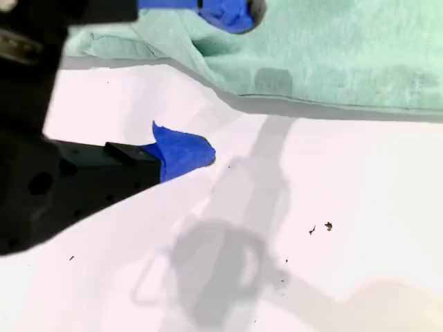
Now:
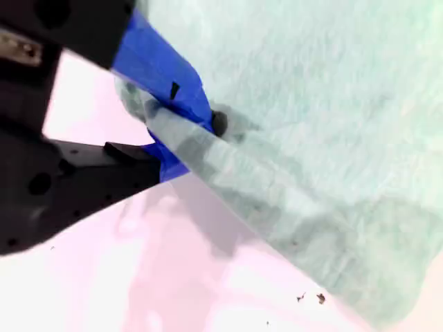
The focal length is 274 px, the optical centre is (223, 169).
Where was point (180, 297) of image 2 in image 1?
[197, 285]
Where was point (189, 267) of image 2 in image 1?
[204, 255]
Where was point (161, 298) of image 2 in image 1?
[179, 291]
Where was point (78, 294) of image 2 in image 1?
[90, 311]
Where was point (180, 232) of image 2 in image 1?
[194, 227]
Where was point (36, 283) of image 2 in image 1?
[40, 313]
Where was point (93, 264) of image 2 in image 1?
[106, 277]
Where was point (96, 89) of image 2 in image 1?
[107, 124]
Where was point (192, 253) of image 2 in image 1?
[206, 243]
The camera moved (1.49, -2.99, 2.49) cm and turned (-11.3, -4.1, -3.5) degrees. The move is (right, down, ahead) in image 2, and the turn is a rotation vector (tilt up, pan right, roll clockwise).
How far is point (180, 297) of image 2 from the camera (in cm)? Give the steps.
Same point in image 1: (197, 285)
Lens distortion: small
With the camera's turn undone = (197, 285) rotated by (11.3, 4.1, 3.5) degrees = (213, 224)
Parallax in y = 224 − 297 = -73 px
Pixels from centre = 224 − 169 = 55 px
Depth = (focal length × move down − pixels from centre × move ahead) / parallax = (274 × (-2.99) − 55 × 2.49) / (-73) = (-819.26 − 136.95) / (-73) = -956.21 / (-73) = 13.1 cm
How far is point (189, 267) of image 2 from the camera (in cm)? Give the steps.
Same point in image 1: (204, 255)
Lens distortion: small
With the camera's turn undone = (204, 255) rotated by (11.3, 4.1, 3.5) degrees = (221, 198)
Parallax in y = 198 − 267 = -69 px
Pixels from centre = 198 − 169 = 29 px
Depth = (focal length × move down − pixels from centre × move ahead) / parallax = (274 × (-2.99) − 29 × 2.49) / (-69) = (-819.26 − 72.21) / (-69) = -891.47 / (-69) = 12.9 cm
